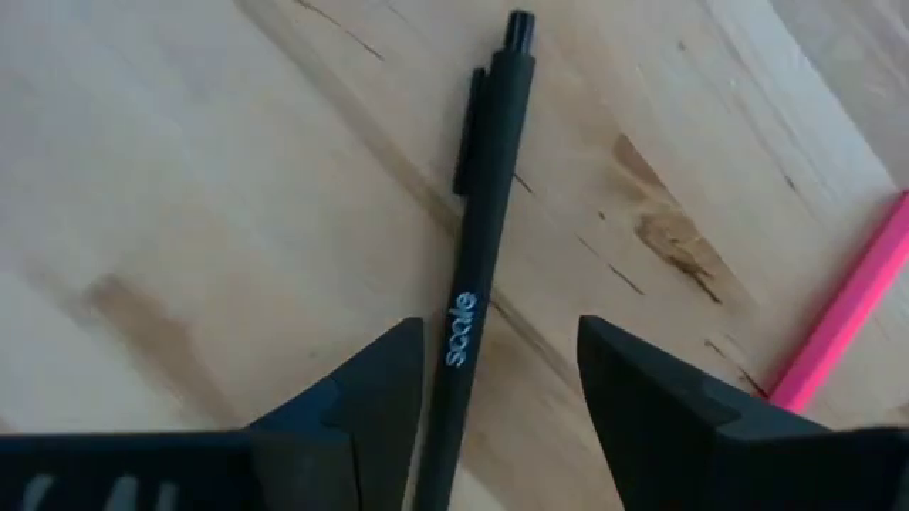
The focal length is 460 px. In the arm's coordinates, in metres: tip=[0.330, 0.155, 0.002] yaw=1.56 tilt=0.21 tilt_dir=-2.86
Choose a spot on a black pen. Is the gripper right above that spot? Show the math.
Black pen: at (476, 242)
Going straight down, the gripper lands at: (507, 322)
Error right in the image ≈ -0.008 m
Error up in the image ≈ 0.022 m
Image right, in the arm's axes = (cos(yaw), sin(yaw)) = (cos(1.56), sin(1.56)) = (0.011, 1.000)
Image up, in the arm's axes = (-sin(yaw), cos(yaw)) = (-1.000, 0.011)
Move = error right · image right + error up · image up = -0.008 · (0.011, 1.000) + 0.022 · (-1.000, 0.011) = (-0.022, -0.008) m
Goal = tip + move = (0.330, 0.155) + (-0.022, -0.008) = (0.308, 0.147) m
Distance to move = √((-0.022)² + (-0.008)²) = 0.023 m
Lined up (within 0.02 m)? 0.023 ≥ 0.02, so no
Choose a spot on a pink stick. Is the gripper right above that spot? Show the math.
Pink stick: at (852, 304)
Going straight down, the gripper lands at: (507, 322)
Error right in the image ≈ 0.088 m
Error up in the image ≈ 0.006 m
Image right, in the arm's axes = (cos(yaw), sin(yaw)) = (cos(1.56), sin(1.56)) = (0.011, 1.000)
Image up, in the arm's axes = (-sin(yaw), cos(yaw)) = (-1.000, 0.011)
Move = error right · image right + error up · image up = 0.088 · (0.011, 1.000) + 0.006 · (-1.000, 0.011) = (-0.005, 0.088) m
Goal = tip + move = (0.330, 0.155) + (-0.005, 0.088) = (0.325, 0.243) m
Distance to move = √((-0.005)² + 0.088²) = 0.088 m
Lined up (within 0.02 m)? 0.088 ≥ 0.02, so no
